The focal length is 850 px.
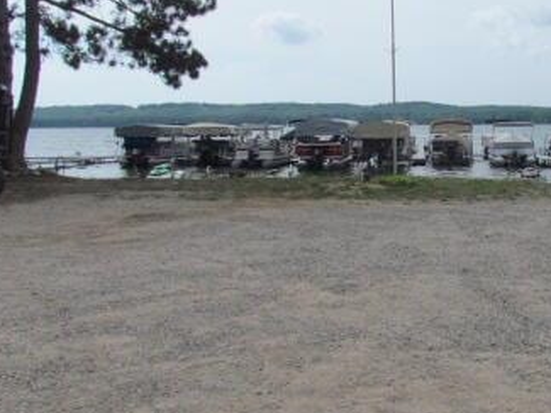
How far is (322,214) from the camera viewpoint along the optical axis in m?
12.9

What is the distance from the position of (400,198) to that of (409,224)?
3.32m

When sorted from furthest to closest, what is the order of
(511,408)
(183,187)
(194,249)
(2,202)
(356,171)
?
(356,171), (183,187), (2,202), (194,249), (511,408)

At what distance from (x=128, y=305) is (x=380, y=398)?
9.77ft

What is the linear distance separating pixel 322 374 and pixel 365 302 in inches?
73.9

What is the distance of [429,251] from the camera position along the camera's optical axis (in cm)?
908

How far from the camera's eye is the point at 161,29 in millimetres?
19729

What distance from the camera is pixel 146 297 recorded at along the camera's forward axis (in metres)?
7.14

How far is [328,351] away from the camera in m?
5.31

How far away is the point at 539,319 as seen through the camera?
5.96 meters

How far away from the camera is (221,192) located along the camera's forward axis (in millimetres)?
16743

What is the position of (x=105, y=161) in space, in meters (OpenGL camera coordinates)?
(-10.77, 2.88, -56.19)

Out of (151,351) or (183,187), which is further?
(183,187)

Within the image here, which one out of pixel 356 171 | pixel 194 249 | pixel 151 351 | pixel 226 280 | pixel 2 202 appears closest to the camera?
pixel 151 351

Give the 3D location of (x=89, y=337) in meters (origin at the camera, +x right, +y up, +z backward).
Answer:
(-1.24, -0.88, -5.88)

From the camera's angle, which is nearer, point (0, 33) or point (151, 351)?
point (151, 351)

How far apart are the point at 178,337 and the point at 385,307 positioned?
5.32ft

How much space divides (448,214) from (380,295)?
19.7ft

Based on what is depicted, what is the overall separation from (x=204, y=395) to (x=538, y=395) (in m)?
1.76

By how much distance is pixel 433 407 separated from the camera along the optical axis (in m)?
4.24

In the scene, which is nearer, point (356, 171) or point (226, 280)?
point (226, 280)

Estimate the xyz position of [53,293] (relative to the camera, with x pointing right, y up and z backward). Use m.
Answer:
(-1.85, -0.73, -7.39)

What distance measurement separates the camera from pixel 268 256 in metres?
9.02
